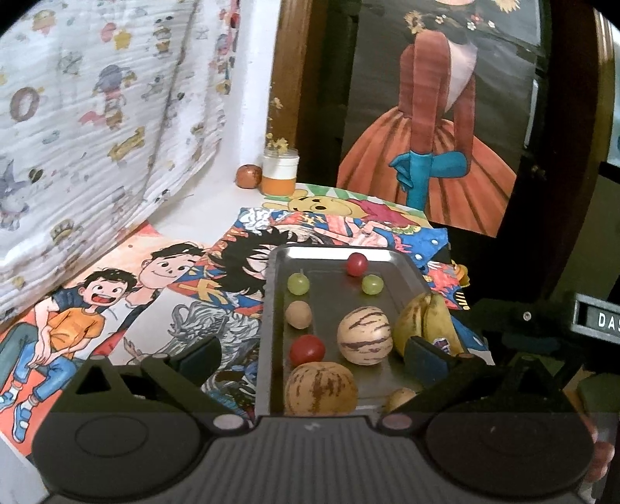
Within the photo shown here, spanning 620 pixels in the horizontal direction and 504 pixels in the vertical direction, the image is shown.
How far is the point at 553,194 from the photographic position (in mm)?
647

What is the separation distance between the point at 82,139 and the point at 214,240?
255 mm

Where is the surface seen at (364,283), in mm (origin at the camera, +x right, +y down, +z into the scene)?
(63, 19, 345)

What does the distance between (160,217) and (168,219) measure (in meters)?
0.018

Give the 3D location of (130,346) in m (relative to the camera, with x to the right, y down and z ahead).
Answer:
(-0.169, 0.072, 0.222)

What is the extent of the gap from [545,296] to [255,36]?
109.7cm

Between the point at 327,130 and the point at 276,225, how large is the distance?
0.515 meters

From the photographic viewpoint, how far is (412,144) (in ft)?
2.589

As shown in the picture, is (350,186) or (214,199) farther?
(350,186)

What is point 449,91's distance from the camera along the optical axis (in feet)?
2.217

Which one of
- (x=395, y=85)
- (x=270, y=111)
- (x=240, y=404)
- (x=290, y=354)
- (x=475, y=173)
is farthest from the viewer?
(x=475, y=173)

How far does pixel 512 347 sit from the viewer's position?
130 mm

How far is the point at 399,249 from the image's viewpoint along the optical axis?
0.445 meters

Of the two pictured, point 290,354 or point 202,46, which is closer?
point 290,354

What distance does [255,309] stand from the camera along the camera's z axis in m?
0.303

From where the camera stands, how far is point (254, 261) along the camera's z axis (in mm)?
390

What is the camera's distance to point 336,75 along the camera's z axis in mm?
733

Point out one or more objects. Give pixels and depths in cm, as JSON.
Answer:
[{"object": "shallow steel tray", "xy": [271, 310], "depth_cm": 28.7}]
